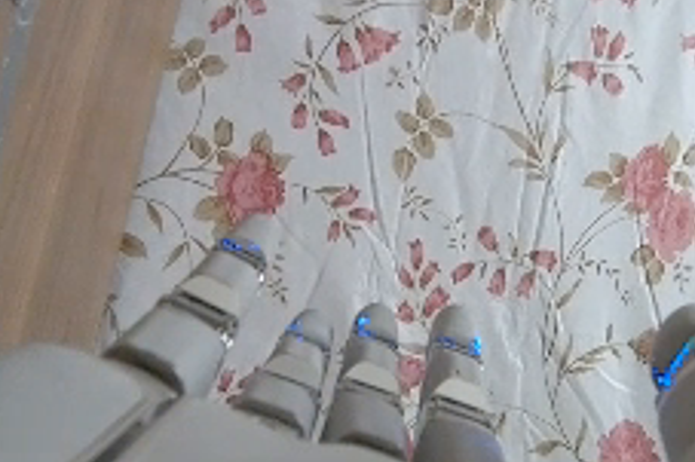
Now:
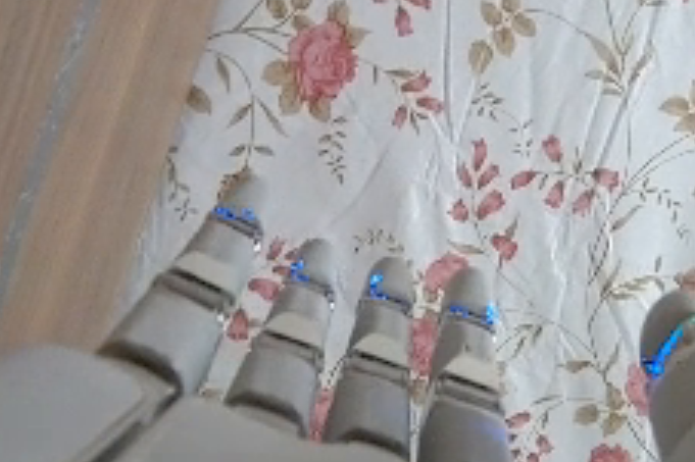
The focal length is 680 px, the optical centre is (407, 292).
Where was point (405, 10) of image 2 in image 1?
[325, 132]
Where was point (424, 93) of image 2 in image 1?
[354, 205]
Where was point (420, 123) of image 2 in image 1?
[355, 234]
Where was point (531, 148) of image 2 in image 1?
[466, 241]
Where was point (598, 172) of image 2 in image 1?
[535, 254]
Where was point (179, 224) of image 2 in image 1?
hidden
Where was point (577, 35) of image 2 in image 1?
[493, 129]
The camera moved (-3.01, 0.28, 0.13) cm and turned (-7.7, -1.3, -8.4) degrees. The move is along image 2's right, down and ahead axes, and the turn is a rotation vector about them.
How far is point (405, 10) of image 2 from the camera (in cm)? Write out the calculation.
Match in image 1: (325, 132)
Lens distortion: small, but non-square pixels can throw off triangulation
Depth ≈ 56.3 cm
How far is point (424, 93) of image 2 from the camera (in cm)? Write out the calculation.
Match in image 1: (354, 205)
Lens distortion: small, but non-square pixels can throw off triangulation
Depth ≈ 57.8 cm
